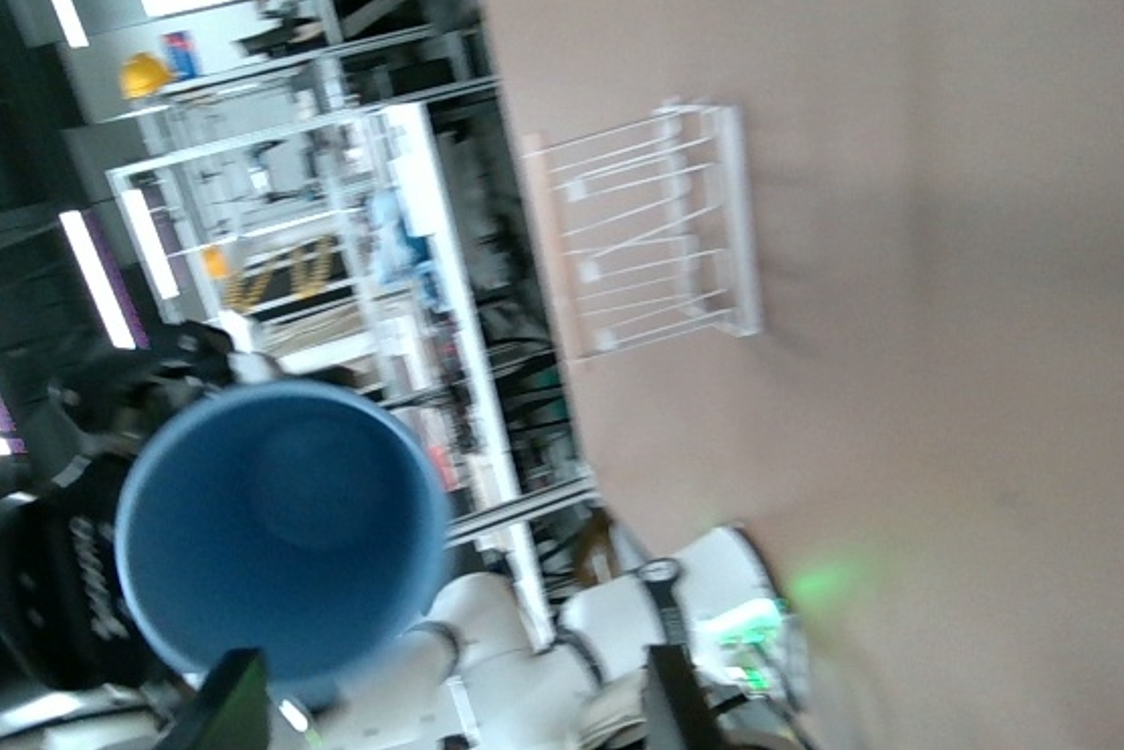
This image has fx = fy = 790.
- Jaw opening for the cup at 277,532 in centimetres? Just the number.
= 8
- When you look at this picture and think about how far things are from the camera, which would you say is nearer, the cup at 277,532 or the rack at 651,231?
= cup
